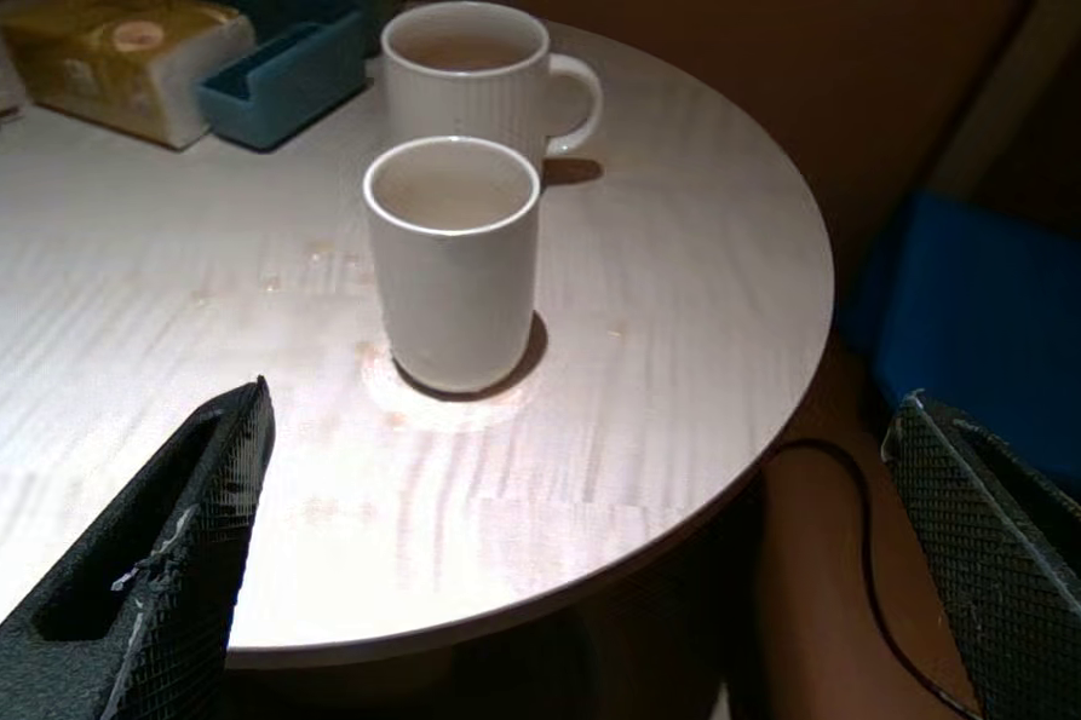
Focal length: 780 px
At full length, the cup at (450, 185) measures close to 11.4 cm.
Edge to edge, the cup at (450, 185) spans 6.8 cm.
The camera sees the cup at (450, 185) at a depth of 35.3 cm.
